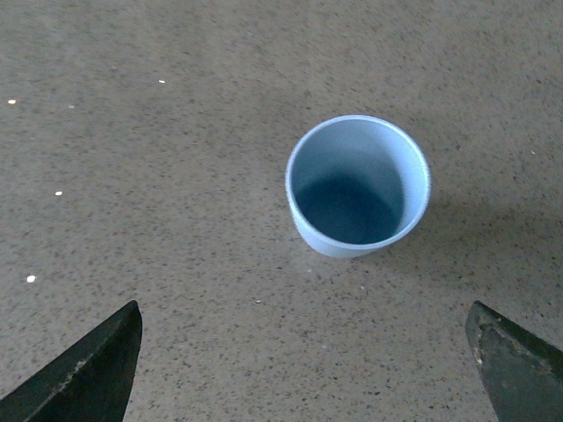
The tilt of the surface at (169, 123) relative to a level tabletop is 0 deg.
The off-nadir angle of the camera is 18 deg.
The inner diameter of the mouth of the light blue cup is 74 mm.
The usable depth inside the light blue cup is 103 mm.
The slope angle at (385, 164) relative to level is 84 deg.
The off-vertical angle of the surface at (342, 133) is 5 deg.
